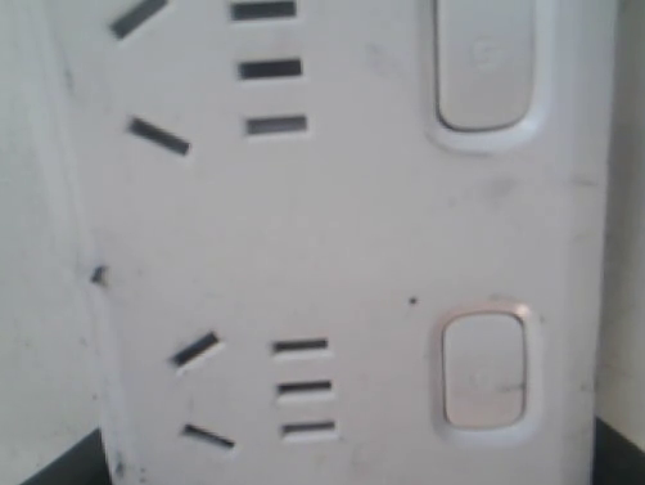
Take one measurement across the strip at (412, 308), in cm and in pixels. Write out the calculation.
Physical size: about 6.0 cm
Endpoints: (84, 308), (600, 308)
Apparent size = 600 - 84 = 516 px
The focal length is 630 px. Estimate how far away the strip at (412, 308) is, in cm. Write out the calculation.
Depth = focal length * physical size / apparent size = 630 * 6.0 / 516 = 7.3 cm
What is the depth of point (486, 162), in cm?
6.8
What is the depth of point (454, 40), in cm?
6.4
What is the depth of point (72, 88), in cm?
6.5
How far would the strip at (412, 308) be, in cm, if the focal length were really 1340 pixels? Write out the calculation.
Depth = focal length * physical size / apparent size = 1340 * 6.0 / 516 = 15.6 cm
